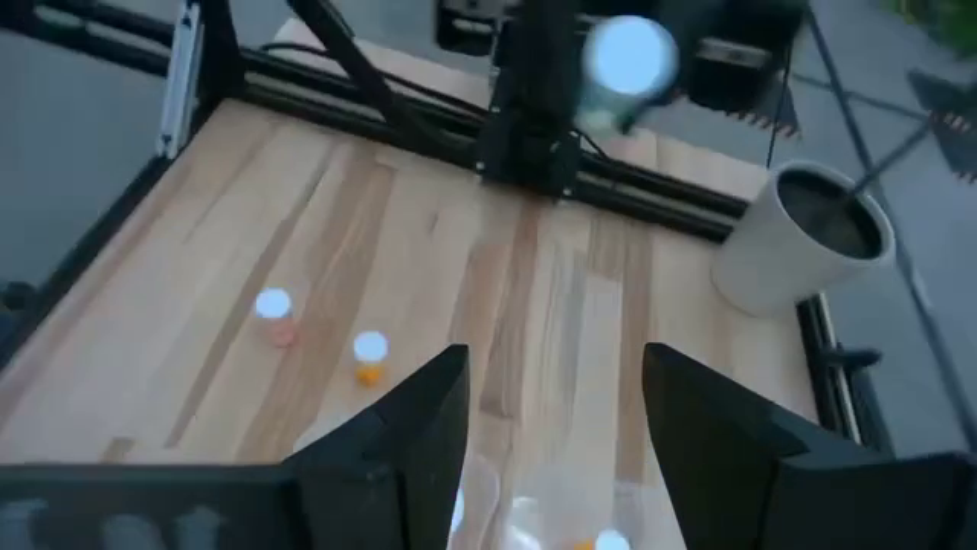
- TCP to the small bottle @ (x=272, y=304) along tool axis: 25.6 cm
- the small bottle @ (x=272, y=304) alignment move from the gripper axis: 18.2 cm left and 9.9 cm down
